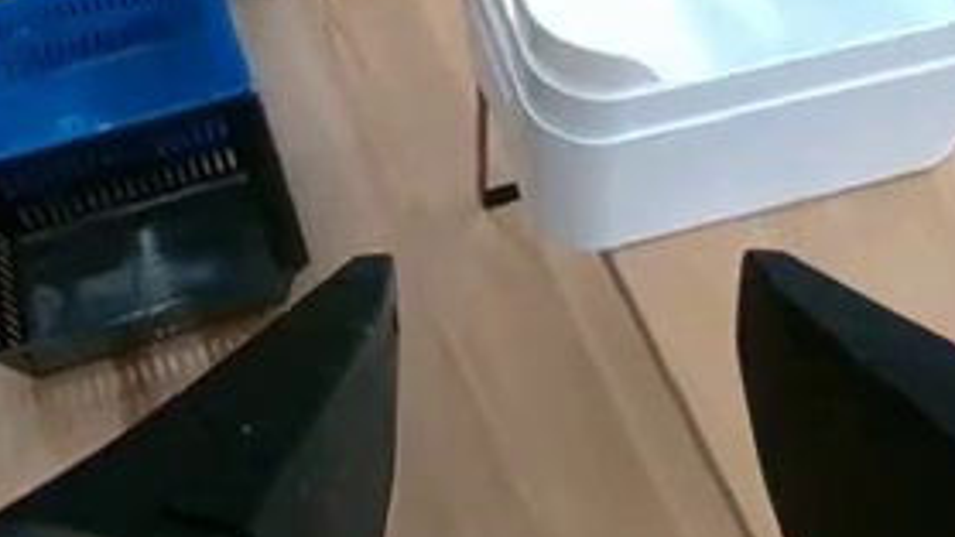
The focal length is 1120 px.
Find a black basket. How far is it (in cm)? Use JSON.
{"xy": [131, 230], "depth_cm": 59.8}
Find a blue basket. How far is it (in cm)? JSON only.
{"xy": [87, 56], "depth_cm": 64.0}
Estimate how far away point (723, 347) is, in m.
0.56
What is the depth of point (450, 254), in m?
0.59
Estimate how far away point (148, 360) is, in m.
0.56
